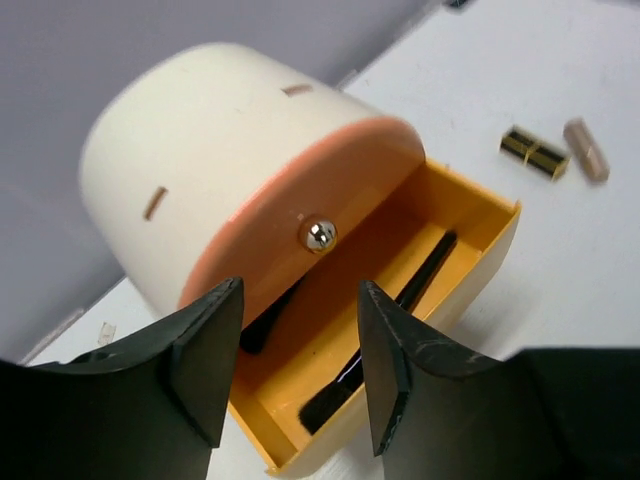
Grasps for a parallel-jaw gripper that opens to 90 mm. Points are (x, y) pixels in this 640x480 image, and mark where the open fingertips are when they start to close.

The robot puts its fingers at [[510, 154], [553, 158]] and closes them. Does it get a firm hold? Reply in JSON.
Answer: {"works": false, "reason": "too_narrow"}

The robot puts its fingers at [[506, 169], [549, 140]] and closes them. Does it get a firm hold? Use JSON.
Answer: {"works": true}

